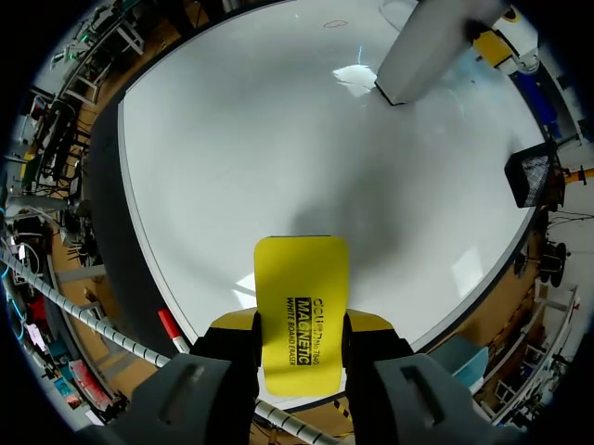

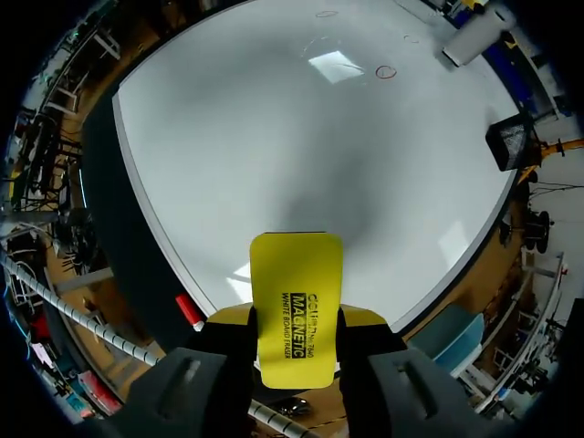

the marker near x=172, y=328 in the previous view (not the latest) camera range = 173 millimeters.
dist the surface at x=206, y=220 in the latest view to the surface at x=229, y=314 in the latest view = 119 millimeters.
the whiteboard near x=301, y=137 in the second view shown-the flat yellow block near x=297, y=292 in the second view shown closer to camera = The flat yellow block.
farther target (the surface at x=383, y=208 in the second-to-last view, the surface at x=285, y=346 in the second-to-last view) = The surface at x=383, y=208 in the second-to-last view.
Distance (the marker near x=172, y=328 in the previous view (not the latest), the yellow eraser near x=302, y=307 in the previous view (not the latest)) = 194 millimeters.
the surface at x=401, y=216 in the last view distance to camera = 180 millimeters.
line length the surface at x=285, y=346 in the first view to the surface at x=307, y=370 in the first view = 20 millimeters.
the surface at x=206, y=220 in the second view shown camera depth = 176 millimeters.
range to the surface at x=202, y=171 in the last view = 176 millimeters.
